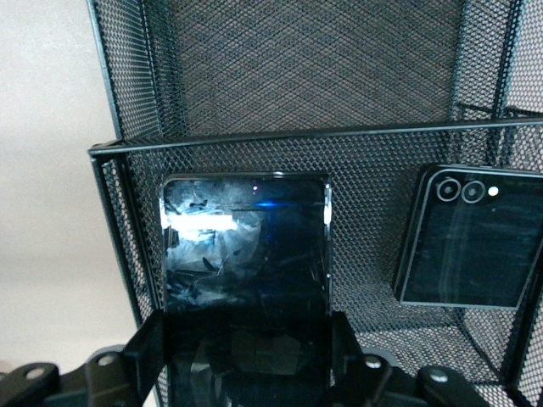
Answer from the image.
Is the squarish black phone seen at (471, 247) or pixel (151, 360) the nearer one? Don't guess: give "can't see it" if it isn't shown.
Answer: pixel (151, 360)
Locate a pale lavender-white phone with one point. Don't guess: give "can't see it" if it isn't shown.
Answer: can't see it
